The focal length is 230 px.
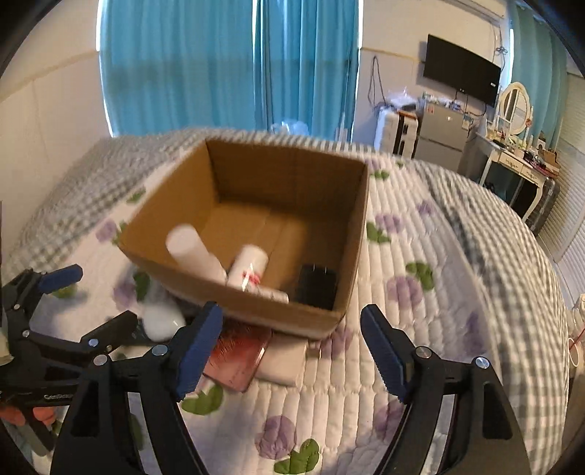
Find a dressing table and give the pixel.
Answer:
[512,157]

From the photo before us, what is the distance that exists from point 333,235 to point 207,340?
0.249 meters

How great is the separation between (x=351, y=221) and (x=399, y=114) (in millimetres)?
1526

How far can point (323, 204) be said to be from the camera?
31.7 cm

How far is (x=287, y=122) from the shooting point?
1990mm

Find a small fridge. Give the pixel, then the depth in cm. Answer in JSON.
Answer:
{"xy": [441, 135], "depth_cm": 127.3}

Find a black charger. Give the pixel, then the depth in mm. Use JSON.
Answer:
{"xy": [316, 287], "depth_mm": 226}

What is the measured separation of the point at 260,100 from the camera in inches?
73.79

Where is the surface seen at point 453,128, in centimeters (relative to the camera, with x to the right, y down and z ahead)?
(121.4, -87.9, 119.4)

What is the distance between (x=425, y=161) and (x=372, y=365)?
176.8 centimetres

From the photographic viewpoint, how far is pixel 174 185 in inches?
9.47

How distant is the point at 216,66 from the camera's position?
46.43 inches

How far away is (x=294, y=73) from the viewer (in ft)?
5.543

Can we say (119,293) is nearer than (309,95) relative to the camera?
Yes

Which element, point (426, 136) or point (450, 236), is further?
point (426, 136)

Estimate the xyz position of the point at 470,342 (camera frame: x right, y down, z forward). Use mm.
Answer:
(152, 83, 133)

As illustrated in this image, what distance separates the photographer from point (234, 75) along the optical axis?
4.651 feet

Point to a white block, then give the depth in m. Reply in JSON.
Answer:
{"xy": [283, 360], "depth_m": 0.197}

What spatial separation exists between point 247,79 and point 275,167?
6.438ft

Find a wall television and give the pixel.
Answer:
(461, 69)

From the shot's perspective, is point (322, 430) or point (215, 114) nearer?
point (322, 430)

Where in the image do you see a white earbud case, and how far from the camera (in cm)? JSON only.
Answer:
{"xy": [161, 318], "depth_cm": 19.8}

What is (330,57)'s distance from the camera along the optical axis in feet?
4.894
